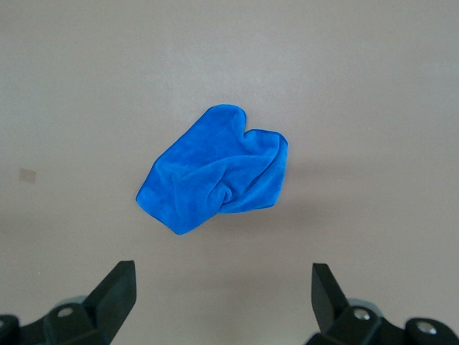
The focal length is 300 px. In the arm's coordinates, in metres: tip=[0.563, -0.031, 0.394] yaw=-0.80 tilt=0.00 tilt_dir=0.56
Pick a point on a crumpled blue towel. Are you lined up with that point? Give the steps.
Crumpled blue towel: at (217, 170)
Spot straight below the gripper: (238, 168)
Gap right in the image: about -0.038 m
Gap up in the image: about -0.002 m
Image right, in the arm's axes = (cos(yaw), sin(yaw)) = (cos(-0.80), sin(-0.80)) = (0.697, -0.717)
Image up, in the arm's axes = (-sin(yaw), cos(yaw)) = (0.717, 0.697)
Move = gap right * image right + gap up * image up = -0.038 * (0.697, -0.717) + (-0.002) * (0.717, 0.697) = (-0.028, 0.026) m
New position = tip + move = (0.563, -0.031) + (-0.028, 0.026) = (0.535, -0.005) m
Length of the move = sqrt((-0.028)^2 + 0.026^2) = 0.038 m
Lined up (within 0.02 m)? 0.038 >= 0.02, so no
